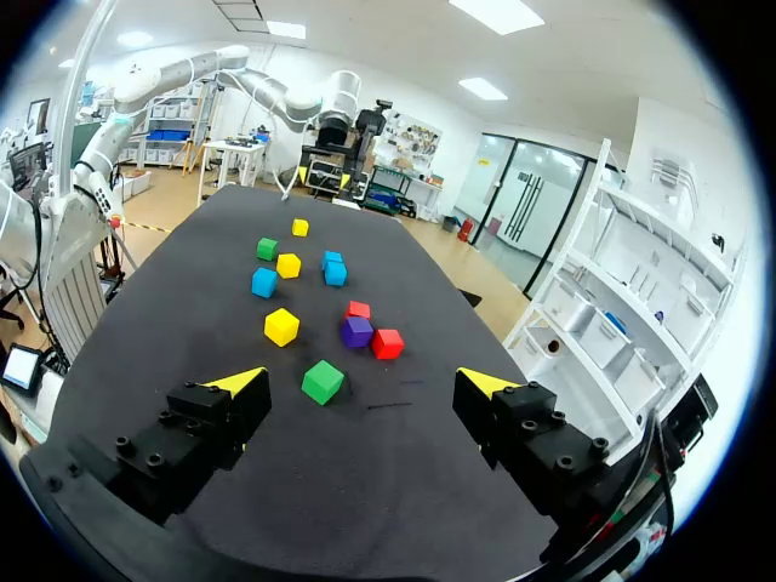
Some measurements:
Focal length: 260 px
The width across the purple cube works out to 0.04 m.
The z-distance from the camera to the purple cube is 0.32 m.
